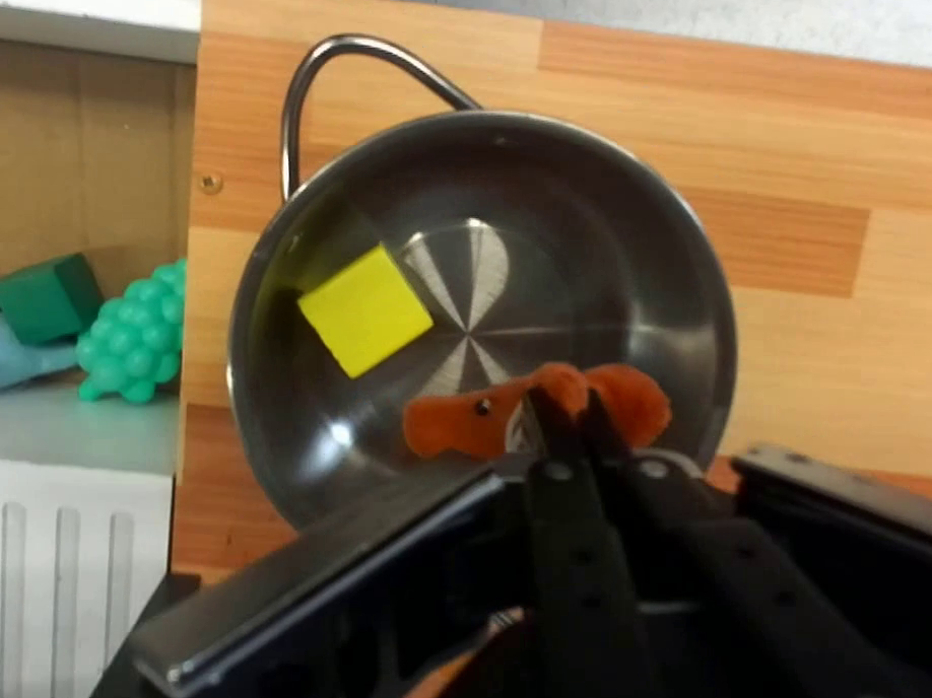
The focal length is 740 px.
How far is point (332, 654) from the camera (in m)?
0.09
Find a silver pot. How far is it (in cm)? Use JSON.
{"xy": [542, 235], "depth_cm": 22.5}
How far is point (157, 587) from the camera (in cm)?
26.2
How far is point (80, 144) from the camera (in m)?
0.33
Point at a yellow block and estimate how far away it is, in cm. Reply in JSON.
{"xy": [361, 309], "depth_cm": 22.2}
